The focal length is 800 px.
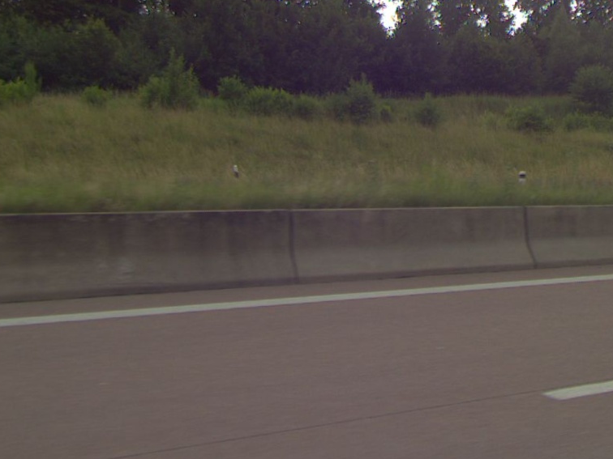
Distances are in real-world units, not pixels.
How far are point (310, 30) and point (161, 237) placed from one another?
5716 cm

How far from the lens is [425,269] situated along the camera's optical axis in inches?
390

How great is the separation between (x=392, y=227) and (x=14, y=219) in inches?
171

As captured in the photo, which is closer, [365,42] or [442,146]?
[442,146]

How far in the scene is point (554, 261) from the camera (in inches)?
425

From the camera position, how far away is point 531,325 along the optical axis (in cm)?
689

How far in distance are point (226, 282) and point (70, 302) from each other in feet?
5.57

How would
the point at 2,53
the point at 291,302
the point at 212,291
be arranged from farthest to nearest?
the point at 2,53
the point at 212,291
the point at 291,302

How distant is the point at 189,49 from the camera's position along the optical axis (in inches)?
2458

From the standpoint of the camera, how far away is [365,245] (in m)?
9.85

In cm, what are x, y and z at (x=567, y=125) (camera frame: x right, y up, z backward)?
(1648, 629, -4867)

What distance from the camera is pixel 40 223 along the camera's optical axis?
8.28 metres

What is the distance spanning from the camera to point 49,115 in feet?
114

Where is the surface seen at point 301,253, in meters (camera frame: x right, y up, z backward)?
(-0.05, -0.27, -9.43)

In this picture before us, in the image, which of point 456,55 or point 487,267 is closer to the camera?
point 487,267

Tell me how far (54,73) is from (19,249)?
53127 mm

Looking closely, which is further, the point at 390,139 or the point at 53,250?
the point at 390,139

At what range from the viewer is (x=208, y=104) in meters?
43.3

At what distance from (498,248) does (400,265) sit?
156cm

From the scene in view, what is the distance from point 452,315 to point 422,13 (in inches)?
2443

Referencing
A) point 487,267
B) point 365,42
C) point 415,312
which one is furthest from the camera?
point 365,42

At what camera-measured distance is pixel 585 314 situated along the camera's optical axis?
7.22 meters

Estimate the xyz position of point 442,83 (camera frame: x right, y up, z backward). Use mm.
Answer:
(13196, 13553, -75797)
